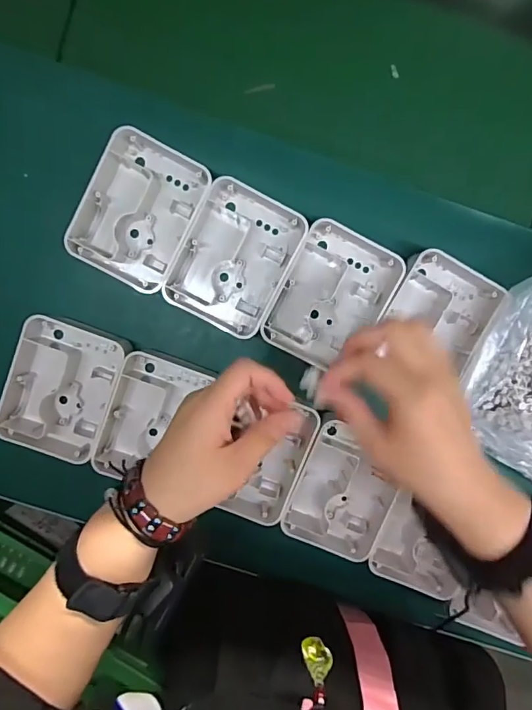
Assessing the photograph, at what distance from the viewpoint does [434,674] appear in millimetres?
459

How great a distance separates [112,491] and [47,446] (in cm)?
21.0

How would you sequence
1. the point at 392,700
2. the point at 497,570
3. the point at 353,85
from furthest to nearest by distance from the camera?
the point at 353,85
the point at 392,700
the point at 497,570

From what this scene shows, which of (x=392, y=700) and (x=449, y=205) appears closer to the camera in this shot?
(x=392, y=700)

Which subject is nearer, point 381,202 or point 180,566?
point 180,566

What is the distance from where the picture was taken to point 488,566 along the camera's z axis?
267 mm

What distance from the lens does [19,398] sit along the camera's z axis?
0.470 meters

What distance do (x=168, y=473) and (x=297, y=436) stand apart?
228 mm

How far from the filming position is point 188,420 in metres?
0.286

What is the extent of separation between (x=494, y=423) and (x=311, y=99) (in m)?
0.373

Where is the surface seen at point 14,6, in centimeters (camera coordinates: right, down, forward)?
(-28.4, -39.2, 52.9)

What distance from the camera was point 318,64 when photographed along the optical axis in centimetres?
46.8

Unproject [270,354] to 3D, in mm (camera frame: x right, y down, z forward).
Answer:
(4, -1, 489)

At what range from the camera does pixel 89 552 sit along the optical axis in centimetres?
28.7

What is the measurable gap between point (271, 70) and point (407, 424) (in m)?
0.392

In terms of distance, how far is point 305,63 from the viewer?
46.7 centimetres

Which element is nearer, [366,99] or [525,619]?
[525,619]

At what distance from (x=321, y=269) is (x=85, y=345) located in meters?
0.251

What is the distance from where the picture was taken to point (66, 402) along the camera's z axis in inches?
19.06

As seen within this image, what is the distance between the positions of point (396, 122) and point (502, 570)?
1.355 ft

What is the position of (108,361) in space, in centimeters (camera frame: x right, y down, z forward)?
(-16.1, 0.6, 48.0)

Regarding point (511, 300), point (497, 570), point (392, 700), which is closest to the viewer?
point (497, 570)

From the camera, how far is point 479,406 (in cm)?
47.0
